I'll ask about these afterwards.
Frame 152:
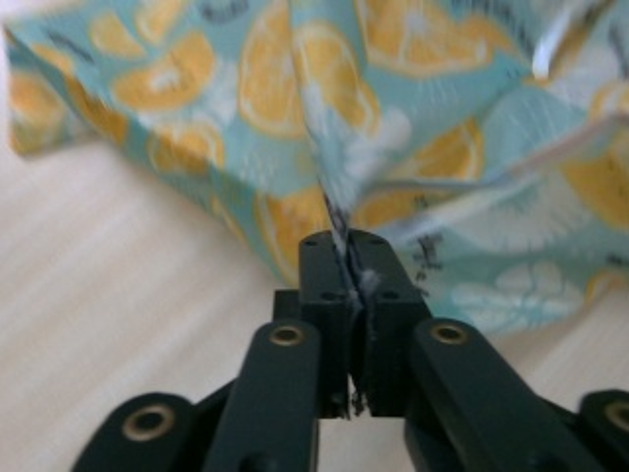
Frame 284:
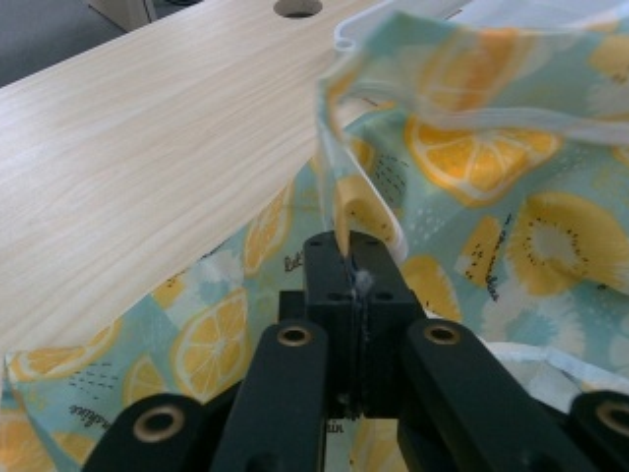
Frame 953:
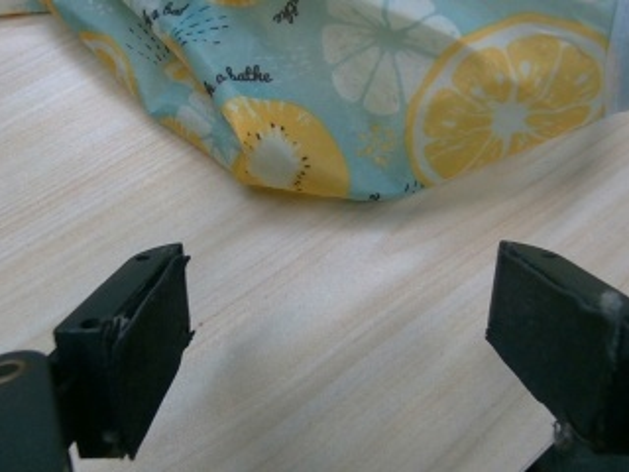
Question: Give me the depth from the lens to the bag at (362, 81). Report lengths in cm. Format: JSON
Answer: {"estimate_cm": 12.8}

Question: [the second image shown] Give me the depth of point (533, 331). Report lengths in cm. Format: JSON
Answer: {"estimate_cm": 18.6}

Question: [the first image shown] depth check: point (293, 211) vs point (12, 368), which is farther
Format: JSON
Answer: {"estimate": "point (12, 368)"}

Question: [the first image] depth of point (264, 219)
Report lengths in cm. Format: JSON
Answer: {"estimate_cm": 16.1}

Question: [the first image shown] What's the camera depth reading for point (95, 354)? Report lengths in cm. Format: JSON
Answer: {"estimate_cm": 16.8}

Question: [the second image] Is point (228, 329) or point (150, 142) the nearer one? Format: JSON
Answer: {"estimate": "point (228, 329)"}

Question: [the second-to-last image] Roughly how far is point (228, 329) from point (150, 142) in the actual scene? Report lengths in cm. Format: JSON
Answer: {"estimate_cm": 17.8}

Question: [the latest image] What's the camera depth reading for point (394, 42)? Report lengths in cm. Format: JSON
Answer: {"estimate_cm": 12.1}

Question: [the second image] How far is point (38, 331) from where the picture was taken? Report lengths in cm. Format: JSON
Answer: {"estimate_cm": 22.3}

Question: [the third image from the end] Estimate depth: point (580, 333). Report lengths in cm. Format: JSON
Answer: {"estimate_cm": 14.3}

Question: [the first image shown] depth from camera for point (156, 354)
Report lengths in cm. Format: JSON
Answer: {"estimate_cm": 16.4}

